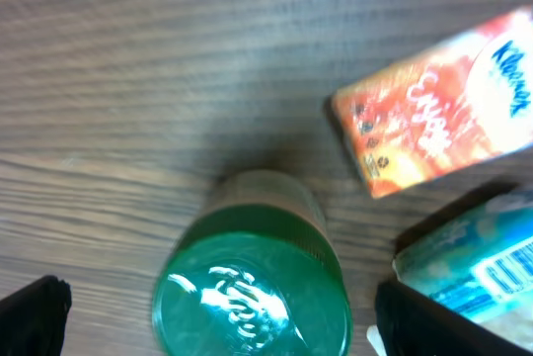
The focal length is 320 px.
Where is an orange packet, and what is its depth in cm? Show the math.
Location: (446, 110)
Opposite edges: (429, 50), (475, 164)
Apparent size = √((475 − 429)² + (164 − 50)²) = 123 px
Real size ≈ 5.1 cm
Depth = focal length × real size ÷ apparent size = 320 × 5.1 ÷ 123 = 13.3 cm
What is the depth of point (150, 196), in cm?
19.0
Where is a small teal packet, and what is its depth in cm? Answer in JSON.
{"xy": [475, 265], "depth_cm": 12.4}
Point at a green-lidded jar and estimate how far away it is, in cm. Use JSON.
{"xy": [249, 301], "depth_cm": 9.9}
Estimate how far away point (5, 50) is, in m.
0.183
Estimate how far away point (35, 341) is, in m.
0.076
